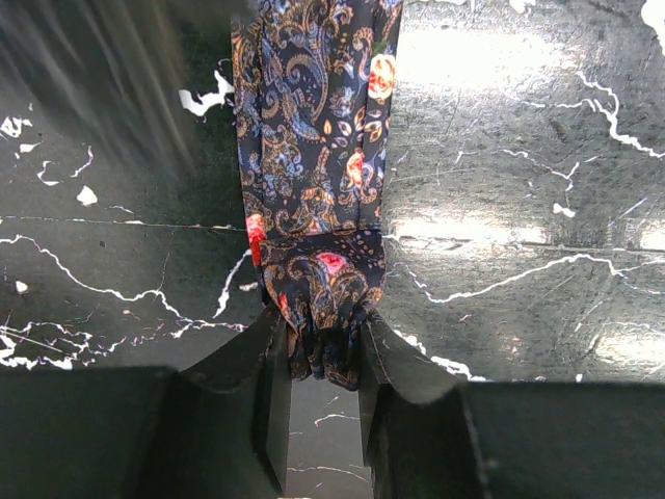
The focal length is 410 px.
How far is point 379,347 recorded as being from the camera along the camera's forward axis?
95mm

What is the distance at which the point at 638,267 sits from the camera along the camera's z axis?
150mm

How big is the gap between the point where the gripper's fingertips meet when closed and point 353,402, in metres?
0.05

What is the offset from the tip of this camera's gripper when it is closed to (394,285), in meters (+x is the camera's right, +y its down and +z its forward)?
(0.025, -0.007, 0.004)

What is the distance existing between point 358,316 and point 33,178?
0.393 feet

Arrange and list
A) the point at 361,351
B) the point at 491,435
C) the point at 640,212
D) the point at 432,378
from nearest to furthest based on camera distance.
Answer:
the point at 491,435
the point at 432,378
the point at 361,351
the point at 640,212

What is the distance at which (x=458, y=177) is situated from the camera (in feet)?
0.45

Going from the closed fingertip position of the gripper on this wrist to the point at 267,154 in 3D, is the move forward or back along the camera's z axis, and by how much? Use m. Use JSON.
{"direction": "back", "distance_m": 0.020}

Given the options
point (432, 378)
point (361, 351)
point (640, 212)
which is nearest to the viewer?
point (432, 378)

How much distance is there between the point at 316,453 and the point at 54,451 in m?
0.18

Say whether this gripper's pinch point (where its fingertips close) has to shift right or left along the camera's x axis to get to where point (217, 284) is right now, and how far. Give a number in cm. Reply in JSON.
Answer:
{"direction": "left", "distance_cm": 4.2}

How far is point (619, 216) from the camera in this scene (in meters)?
0.14

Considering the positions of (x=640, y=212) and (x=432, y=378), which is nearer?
(x=432, y=378)

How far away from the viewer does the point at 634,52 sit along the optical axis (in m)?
0.12

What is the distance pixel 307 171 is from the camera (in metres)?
0.13

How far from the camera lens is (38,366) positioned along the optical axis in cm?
16.8

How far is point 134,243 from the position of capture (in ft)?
0.48

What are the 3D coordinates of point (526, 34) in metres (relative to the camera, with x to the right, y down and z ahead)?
(0.058, -0.065, 0.120)

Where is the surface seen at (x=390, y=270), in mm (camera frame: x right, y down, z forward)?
(21, 6, 150)

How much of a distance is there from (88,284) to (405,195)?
0.12 metres

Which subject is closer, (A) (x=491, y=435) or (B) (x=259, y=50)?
(A) (x=491, y=435)

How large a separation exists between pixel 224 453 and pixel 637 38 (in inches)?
6.09

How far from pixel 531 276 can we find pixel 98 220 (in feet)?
0.52

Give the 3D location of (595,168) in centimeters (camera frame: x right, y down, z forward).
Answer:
(8.9, -2.9, 13.6)

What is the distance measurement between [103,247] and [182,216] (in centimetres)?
3.3

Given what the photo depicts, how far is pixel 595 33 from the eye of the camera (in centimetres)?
12.0

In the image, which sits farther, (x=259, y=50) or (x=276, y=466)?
(x=259, y=50)
